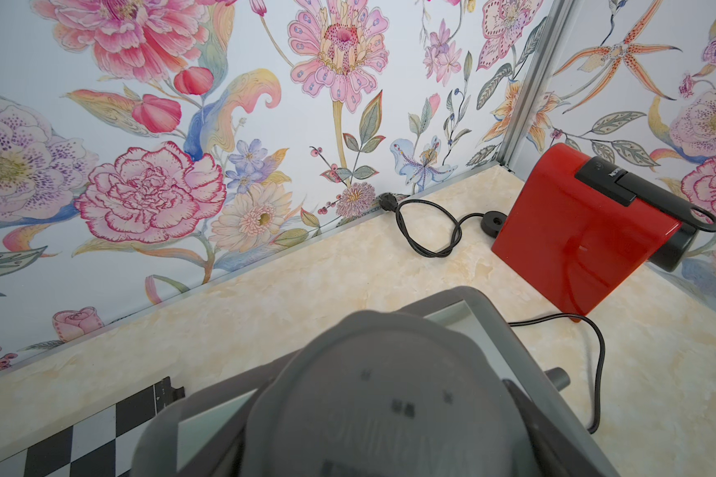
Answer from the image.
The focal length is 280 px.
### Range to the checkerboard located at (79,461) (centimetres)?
27.2

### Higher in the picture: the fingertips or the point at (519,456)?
the fingertips

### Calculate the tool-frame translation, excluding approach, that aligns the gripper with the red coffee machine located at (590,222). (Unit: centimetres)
27.6 to the right, then 6.3 down

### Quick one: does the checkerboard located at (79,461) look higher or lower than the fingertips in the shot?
lower

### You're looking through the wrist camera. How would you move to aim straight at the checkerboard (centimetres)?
30.5 to the left, then 21.6 down

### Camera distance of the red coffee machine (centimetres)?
38.2

